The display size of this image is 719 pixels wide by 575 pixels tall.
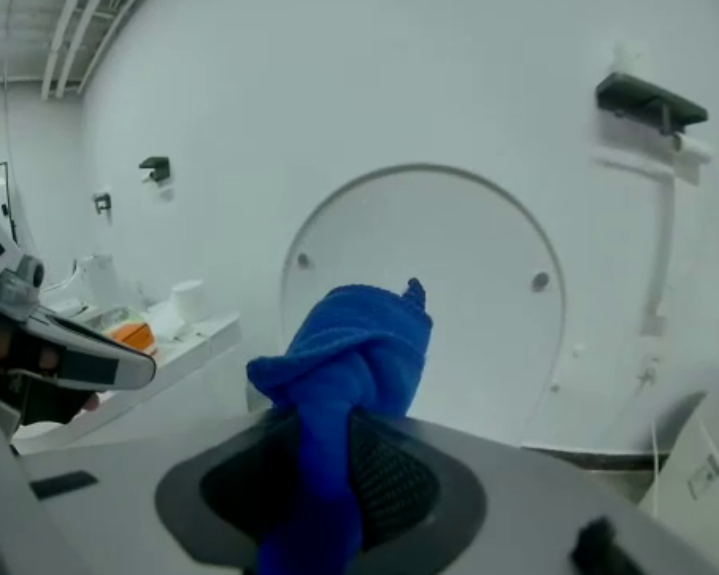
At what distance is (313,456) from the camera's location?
0.090 metres

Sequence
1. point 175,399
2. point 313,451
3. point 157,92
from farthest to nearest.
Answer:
point 157,92 > point 175,399 > point 313,451

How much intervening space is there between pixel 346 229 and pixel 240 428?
24.0 centimetres

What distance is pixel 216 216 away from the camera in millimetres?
839

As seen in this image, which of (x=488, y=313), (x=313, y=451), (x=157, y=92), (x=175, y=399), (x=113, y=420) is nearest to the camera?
(x=313, y=451)

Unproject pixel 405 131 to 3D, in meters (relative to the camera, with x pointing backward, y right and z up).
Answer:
(-0.534, 0.122, 0.382)

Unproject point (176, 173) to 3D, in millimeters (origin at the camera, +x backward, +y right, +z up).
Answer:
(-859, -828, 541)

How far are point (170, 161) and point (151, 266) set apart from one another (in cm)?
71.0

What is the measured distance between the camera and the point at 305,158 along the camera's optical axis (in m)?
0.644

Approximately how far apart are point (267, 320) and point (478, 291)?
2.680 feet

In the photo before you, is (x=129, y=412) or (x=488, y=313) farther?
(x=129, y=412)

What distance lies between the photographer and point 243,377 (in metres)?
0.659

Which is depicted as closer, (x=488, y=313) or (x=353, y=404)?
(x=353, y=404)

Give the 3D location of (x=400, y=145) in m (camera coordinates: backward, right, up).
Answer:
(-0.550, 0.109, 0.350)

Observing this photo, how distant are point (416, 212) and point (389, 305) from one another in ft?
0.562

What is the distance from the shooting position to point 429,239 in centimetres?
25.5

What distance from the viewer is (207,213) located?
85.7 centimetres

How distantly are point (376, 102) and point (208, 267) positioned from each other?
92.3 cm

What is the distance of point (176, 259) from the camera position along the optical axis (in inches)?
40.83

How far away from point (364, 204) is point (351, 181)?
0.101 ft

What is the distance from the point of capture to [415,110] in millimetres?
509

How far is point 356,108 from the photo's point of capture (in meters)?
0.553

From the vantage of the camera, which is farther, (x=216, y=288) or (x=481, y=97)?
(x=216, y=288)
